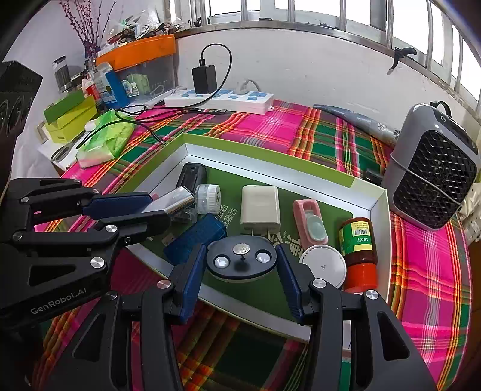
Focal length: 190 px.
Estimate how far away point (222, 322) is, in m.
0.111
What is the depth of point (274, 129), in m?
0.282
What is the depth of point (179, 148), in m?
0.215
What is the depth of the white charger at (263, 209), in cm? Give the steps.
Real size ≈ 3.1 cm
Opposite edges: (241, 209), (279, 209)
Apparent size = 279 − 241 = 38 px
Distance = focal length × real size / apparent size = 190 × 3.1 / 38 = 15.5 cm
